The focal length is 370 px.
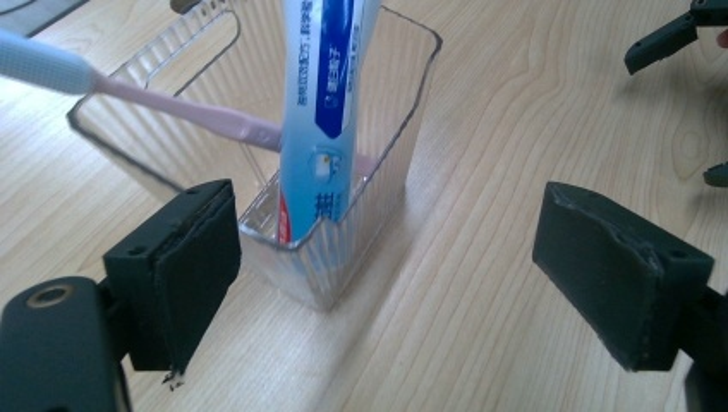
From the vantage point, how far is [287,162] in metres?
0.15

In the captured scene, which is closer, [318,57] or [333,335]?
[318,57]

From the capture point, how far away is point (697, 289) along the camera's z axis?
64 millimetres

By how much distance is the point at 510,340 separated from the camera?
0.20 metres

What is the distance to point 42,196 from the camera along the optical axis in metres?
0.24

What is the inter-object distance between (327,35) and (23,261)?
0.752 ft

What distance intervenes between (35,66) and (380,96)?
0.14 meters

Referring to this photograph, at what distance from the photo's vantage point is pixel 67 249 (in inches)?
8.78

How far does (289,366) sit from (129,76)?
0.487ft

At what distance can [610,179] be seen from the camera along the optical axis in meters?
0.24

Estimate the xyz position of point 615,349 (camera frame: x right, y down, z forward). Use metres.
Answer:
(0.050, 0.028, 0.073)

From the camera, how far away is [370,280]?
0.21 metres

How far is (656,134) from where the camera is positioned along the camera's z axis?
0.846ft

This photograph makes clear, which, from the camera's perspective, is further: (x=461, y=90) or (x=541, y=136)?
(x=461, y=90)

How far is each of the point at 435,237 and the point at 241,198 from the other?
4.69 inches

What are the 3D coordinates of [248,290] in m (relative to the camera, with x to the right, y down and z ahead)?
(-0.065, 0.048, 0.210)

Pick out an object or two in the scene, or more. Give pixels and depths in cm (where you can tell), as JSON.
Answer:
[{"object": "clear plastic holder", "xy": [378, 146]}, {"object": "blue-and-white toothpaste tube", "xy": [318, 110], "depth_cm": 14.0}, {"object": "pink toothbrush", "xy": [172, 107], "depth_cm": 13.4}]

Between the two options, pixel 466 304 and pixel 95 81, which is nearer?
pixel 95 81
